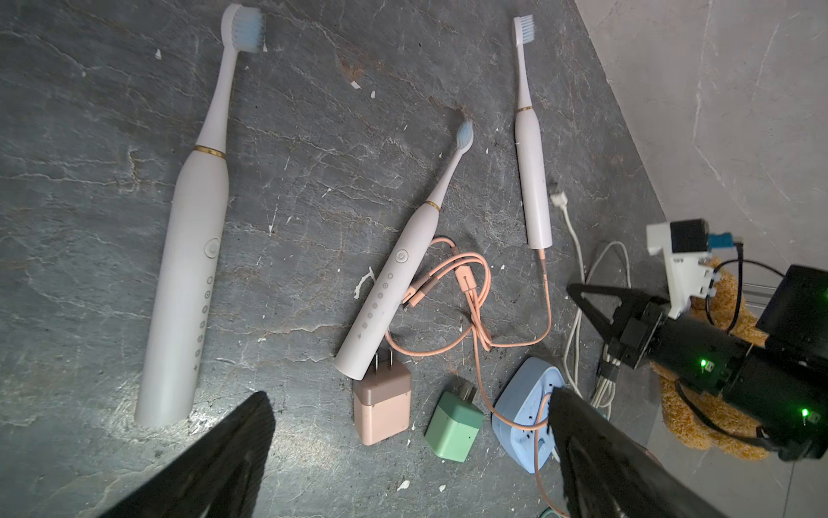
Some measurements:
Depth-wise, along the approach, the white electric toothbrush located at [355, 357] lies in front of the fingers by 0.088 meters.
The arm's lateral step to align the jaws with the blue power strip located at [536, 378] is 0.136 meters right.
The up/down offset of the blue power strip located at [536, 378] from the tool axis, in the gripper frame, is 0.177 meters down.
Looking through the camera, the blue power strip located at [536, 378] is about 0.320 meters away.
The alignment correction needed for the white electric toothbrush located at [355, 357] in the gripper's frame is 0.041 meters left and 0.069 meters down.
